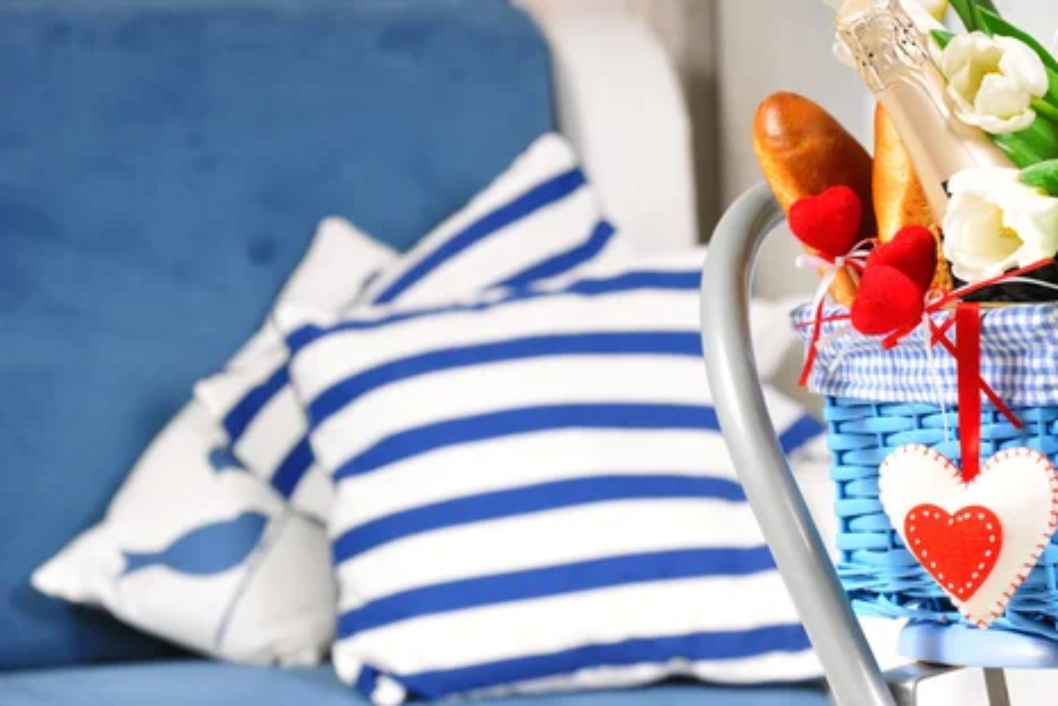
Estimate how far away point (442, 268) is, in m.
2.83
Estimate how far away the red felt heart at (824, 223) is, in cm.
157.4
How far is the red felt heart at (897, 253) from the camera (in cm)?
152.4
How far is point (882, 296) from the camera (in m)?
1.50
